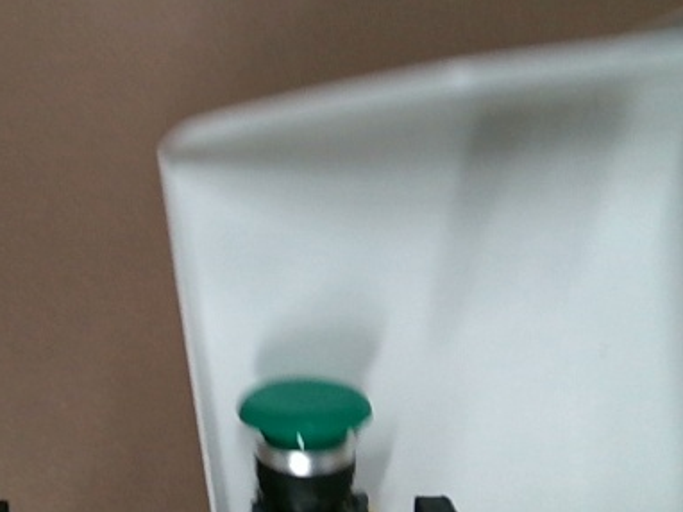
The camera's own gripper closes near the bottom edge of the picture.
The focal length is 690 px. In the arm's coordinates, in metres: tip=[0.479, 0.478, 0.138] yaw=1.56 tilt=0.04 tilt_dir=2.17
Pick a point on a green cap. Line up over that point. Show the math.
Green cap: at (295, 412)
Where the gripper would land: (219, 371)
Error right in the image ≈ 0.028 m
Error up in the image ≈ -0.004 m
Image right, in the arm's axes = (cos(yaw), sin(yaw)) = (cos(1.56), sin(1.56)) = (0.011, 1.000)
Image up, in the arm's axes = (-sin(yaw), cos(yaw)) = (-1.000, 0.011)
Move = error right × image right + error up × image up = 0.028 × (0.011, 1.000) + (-0.004) × (-1.000, 0.011) = (0.004, 0.028) m
New position = tip + move = (0.479, 0.478) + (0.004, 0.028) = (0.483, 0.506) m
Length of the move = √(0.004² + 0.028²) = 0.028 m
Lined up before the move (within 0.02 m)? 0.028 ≥ 0.02, so no
